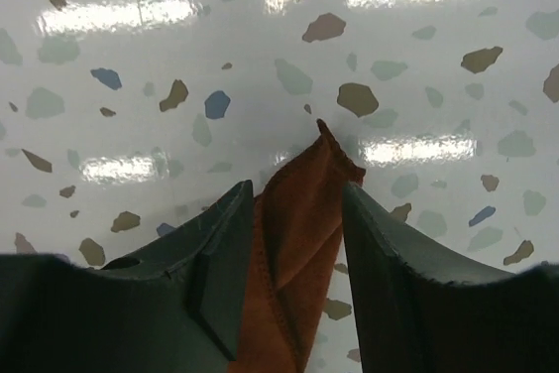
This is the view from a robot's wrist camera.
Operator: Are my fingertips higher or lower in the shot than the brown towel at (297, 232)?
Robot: Higher
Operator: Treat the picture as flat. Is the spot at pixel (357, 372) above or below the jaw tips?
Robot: Below
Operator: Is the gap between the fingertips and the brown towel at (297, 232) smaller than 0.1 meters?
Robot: Yes
